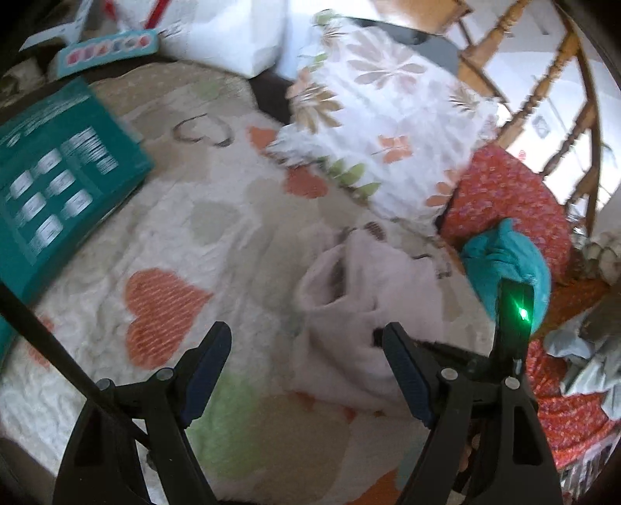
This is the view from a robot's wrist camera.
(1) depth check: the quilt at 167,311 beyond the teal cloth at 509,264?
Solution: No
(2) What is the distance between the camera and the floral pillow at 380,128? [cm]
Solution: 40.2 centimeters
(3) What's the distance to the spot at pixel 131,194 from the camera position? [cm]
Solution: 20.7 centimeters
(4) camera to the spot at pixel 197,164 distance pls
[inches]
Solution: 11.5 inches
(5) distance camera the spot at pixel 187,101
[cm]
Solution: 35.3 centimeters
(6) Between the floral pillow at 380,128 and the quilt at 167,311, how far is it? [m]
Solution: 0.461 meters
